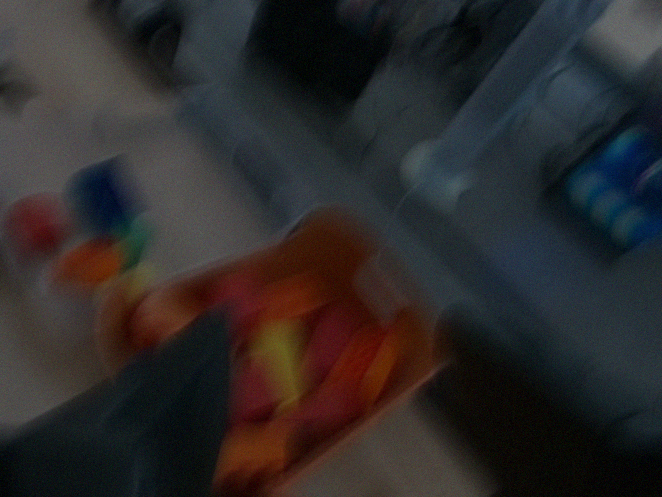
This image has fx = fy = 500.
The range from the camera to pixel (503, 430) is 0.08 m.
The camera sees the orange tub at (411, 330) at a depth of 0.37 m.
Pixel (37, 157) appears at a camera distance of 0.39 m.
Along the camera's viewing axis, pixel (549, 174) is 2.95 m out.
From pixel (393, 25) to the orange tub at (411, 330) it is 2.08 m.
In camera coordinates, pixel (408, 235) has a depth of 2.06 m.
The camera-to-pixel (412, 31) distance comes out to 3.19 m.
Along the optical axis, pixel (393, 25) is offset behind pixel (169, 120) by 1.69 m.
